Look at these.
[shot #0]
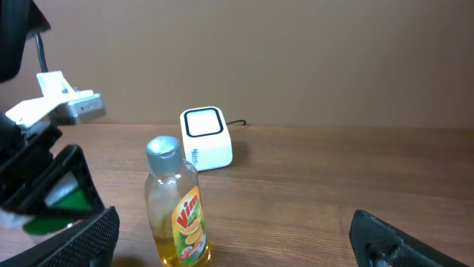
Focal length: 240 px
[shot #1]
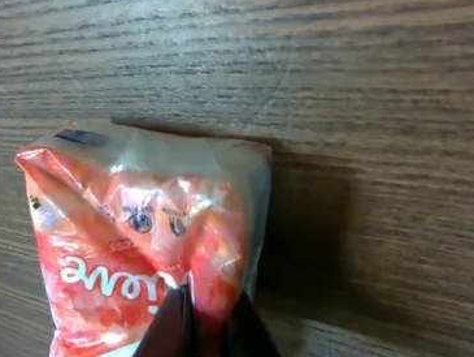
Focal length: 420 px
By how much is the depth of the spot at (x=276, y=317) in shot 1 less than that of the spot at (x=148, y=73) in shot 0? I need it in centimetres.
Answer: 53 cm
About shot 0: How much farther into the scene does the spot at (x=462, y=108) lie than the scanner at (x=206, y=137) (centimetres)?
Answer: around 7 cm
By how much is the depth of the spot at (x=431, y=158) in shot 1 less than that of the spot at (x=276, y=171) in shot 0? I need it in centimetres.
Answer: 37 cm
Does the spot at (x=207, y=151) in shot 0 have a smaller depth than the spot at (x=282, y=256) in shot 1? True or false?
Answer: false
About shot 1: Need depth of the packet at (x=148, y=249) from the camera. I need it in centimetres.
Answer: around 9 cm
